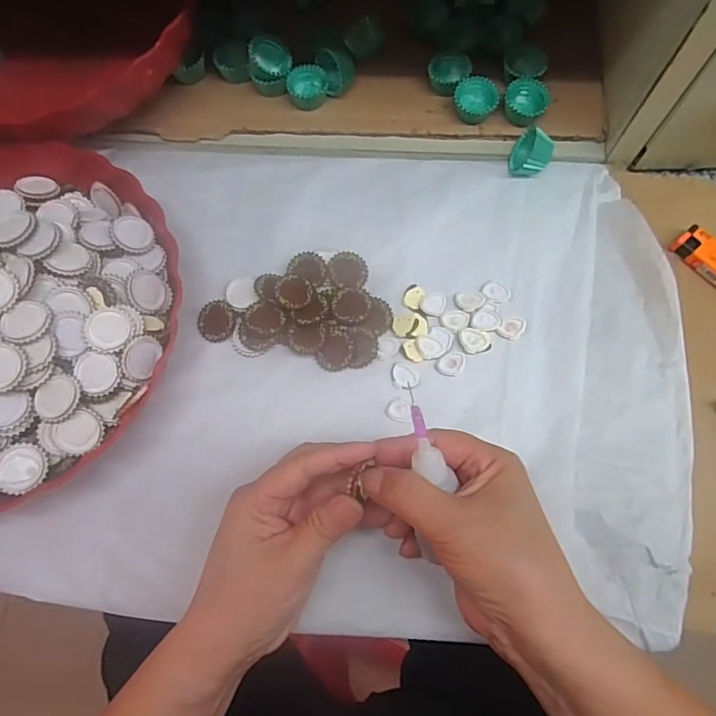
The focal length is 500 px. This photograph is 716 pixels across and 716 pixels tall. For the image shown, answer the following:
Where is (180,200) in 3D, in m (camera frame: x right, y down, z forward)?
(-0.134, -0.119, 0.375)

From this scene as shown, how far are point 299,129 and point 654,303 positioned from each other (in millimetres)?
282

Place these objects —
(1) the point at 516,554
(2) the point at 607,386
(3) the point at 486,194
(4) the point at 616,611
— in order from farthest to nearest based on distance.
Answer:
(3) the point at 486,194 → (2) the point at 607,386 → (4) the point at 616,611 → (1) the point at 516,554

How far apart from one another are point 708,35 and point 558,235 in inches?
5.18

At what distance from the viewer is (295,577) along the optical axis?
25.5 cm

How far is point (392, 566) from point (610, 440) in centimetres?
15.3

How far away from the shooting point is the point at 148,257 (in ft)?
1.106

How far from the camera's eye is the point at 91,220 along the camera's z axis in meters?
0.334

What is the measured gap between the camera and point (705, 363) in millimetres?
339

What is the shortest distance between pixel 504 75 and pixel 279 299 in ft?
0.806

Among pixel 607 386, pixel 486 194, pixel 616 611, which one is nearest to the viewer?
pixel 616 611

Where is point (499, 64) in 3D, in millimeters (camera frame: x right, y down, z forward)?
(108, -225, 386)

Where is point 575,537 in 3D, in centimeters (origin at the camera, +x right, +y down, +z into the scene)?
(12.7, 10.5, 30.1)

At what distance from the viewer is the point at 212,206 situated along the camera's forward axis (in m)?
0.374

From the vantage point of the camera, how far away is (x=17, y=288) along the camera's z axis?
0.287 metres

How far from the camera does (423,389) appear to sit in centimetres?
33.2

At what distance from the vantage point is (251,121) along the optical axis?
1.274ft

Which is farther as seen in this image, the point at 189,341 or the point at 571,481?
the point at 189,341

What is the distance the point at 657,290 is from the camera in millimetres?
332

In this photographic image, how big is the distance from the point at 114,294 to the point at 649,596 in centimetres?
35.9

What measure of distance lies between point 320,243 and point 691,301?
259 millimetres

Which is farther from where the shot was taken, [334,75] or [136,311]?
[334,75]

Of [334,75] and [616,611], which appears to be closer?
[616,611]
